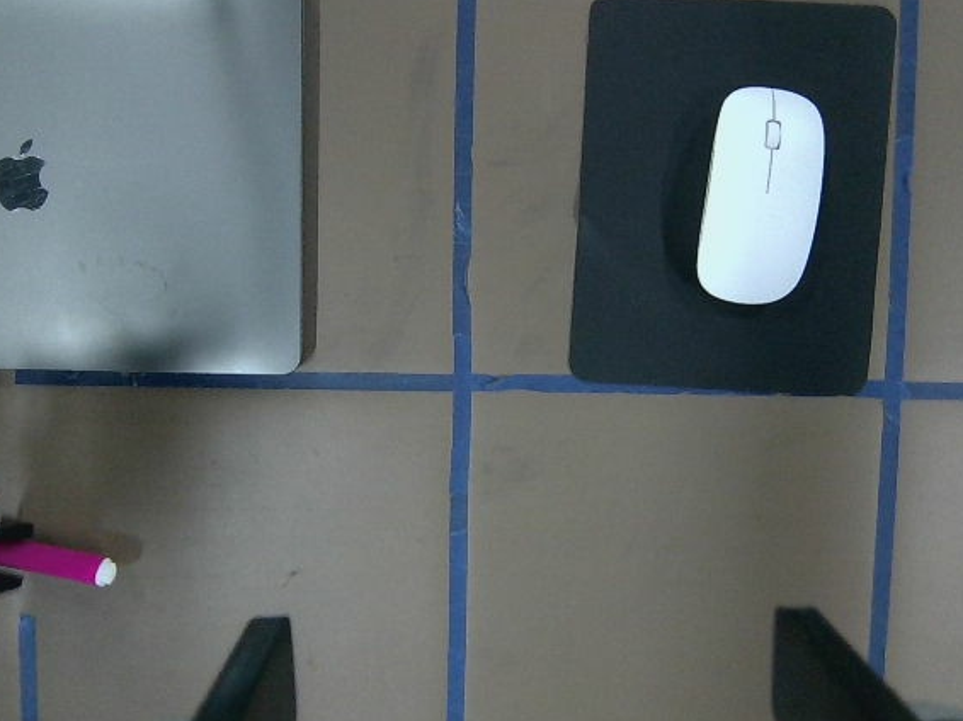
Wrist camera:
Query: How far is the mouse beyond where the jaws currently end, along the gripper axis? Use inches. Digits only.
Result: 10.2
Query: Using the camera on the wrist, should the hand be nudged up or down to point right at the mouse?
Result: up
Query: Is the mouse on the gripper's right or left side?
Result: right
